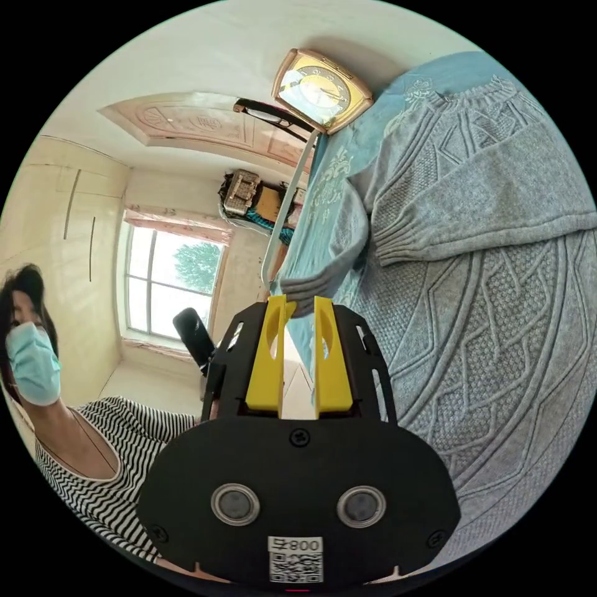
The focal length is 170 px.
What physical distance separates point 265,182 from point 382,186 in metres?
2.221

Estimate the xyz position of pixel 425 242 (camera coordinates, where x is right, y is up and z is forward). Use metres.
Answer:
(0.161, 0.077, 0.184)

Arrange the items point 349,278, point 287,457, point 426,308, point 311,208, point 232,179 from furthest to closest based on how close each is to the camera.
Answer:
point 232,179
point 311,208
point 349,278
point 426,308
point 287,457

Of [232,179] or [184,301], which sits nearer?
[232,179]

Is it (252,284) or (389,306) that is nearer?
(389,306)

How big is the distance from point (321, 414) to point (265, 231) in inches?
96.85

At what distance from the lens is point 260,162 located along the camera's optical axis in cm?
144.3

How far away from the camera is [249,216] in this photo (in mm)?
2035

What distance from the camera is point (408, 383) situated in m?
0.177

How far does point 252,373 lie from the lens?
0.224 feet

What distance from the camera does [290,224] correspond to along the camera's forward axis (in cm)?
207.8

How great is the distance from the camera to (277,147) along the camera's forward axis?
1183 mm

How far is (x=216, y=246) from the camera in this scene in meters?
2.714

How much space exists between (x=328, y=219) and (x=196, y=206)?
2.792m

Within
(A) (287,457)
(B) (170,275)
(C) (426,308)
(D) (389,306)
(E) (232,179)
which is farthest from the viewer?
(B) (170,275)

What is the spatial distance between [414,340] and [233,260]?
297.2 centimetres

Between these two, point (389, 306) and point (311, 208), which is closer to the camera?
point (389, 306)

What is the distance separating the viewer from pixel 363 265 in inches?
12.10

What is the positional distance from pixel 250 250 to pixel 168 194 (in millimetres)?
1772

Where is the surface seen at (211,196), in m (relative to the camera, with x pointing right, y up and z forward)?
(-1.443, 1.680, 2.275)

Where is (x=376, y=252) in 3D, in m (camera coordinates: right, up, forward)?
(0.125, 0.082, 0.266)

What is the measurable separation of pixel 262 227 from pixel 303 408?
7.369ft

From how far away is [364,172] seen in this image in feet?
1.124
